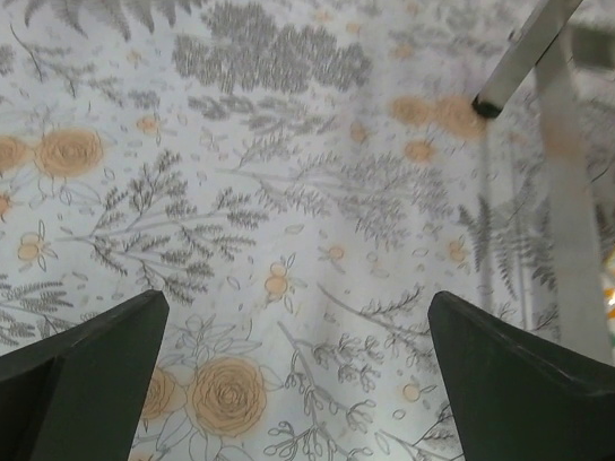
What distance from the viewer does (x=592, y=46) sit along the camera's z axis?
305 millimetres

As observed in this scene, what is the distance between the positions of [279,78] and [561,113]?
7.51 inches

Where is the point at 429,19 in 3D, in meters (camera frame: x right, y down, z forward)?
(0.108, -0.187, 0.395)

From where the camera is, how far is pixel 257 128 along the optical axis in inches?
12.02

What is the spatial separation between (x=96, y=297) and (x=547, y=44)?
31.4 cm

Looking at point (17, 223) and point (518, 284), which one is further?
point (518, 284)

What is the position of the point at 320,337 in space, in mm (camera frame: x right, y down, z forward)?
(7, 58, 237)

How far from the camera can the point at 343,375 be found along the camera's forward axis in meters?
0.228

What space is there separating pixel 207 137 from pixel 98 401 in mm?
221

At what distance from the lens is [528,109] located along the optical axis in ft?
1.162

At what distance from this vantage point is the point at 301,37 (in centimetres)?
35.9

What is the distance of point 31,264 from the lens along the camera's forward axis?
0.773ft

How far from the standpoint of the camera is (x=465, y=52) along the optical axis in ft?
1.244

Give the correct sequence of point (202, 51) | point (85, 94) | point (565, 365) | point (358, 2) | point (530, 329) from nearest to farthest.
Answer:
point (565, 365) < point (530, 329) < point (85, 94) < point (202, 51) < point (358, 2)

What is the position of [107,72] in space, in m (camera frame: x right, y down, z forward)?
(-0.141, -0.111, 0.312)

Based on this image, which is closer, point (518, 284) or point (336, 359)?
point (336, 359)

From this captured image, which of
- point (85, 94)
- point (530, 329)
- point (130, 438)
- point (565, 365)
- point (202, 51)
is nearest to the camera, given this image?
point (565, 365)

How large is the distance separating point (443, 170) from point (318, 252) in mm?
115

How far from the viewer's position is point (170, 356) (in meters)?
0.222

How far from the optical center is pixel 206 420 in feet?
0.684

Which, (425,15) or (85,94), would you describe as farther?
(425,15)

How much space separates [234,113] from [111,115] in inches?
3.21

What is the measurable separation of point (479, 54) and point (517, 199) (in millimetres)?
150
